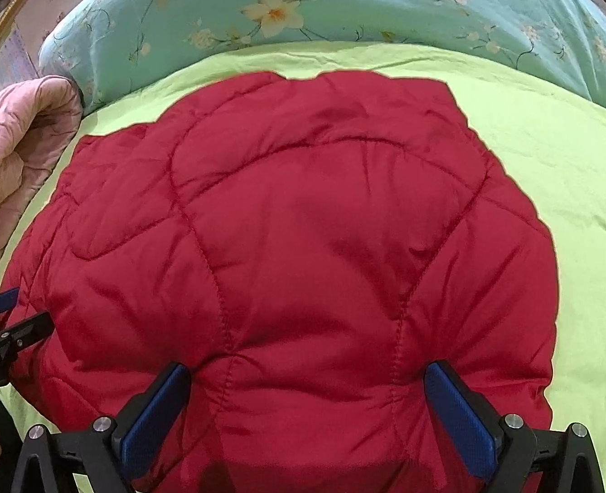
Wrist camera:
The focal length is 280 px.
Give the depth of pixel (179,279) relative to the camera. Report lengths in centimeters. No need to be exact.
10

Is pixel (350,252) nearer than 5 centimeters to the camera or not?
No.

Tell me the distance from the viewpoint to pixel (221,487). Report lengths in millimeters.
73

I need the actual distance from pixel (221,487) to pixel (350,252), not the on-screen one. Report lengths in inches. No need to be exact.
4

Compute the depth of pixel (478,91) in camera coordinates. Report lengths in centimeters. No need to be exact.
32

